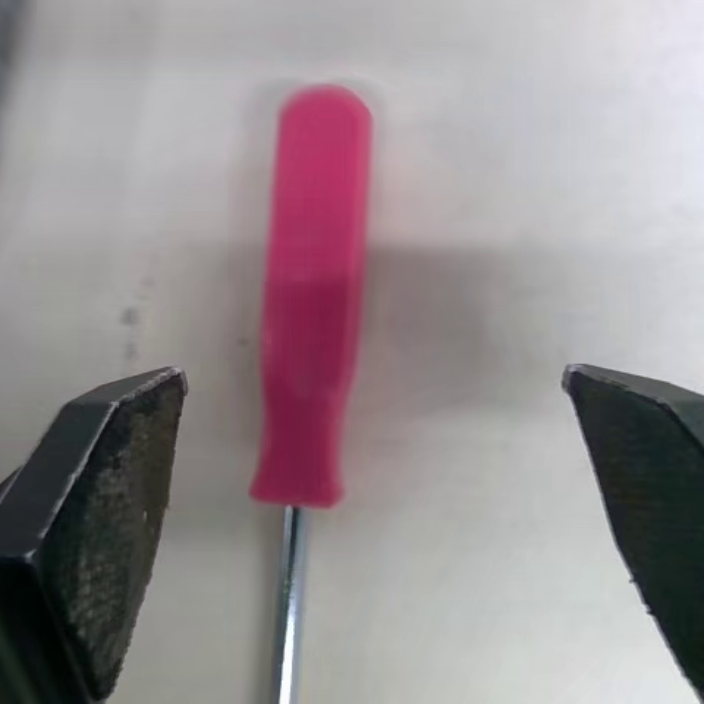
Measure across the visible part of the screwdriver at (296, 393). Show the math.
Physical size ≈ 1.9 cm
Opposite edges: (263, 391), (346, 397)
Size in pixels = √((346 - 263)² + (397 - 391)²) = 83 px
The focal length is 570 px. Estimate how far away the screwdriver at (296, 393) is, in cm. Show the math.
Distance = focal length × physical size / size in pixels = 570 × 1.9 / 83 = 13.0 cm
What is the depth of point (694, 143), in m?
0.138
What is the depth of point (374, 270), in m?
0.136
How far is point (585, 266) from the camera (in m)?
0.135
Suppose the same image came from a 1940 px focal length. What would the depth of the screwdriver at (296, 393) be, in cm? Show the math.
Distance = focal length × physical size / size in pixels = 1940 × 1.9 / 83 = 44.4 cm
